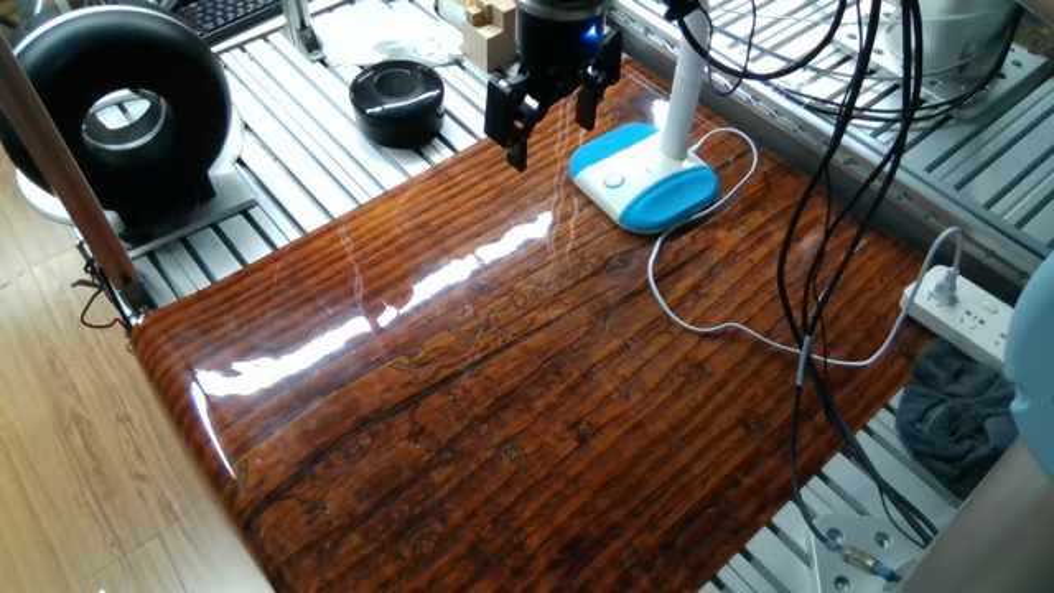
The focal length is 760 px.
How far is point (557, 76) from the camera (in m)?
0.656
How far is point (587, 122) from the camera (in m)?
0.754
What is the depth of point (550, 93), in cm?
66.3
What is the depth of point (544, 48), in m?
0.621
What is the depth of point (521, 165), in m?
0.713
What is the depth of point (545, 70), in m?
0.649
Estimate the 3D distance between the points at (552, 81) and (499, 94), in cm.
5.0
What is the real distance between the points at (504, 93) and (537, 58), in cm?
3.9
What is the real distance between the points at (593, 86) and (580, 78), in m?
0.029
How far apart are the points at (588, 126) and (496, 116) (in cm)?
13.2
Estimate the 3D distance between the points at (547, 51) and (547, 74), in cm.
3.4
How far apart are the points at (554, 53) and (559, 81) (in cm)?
3.8
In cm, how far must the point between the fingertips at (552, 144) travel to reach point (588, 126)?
4.3
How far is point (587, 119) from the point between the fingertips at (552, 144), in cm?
4.4
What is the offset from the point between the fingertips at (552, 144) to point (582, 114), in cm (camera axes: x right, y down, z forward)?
3.0, -3.1, 1.0
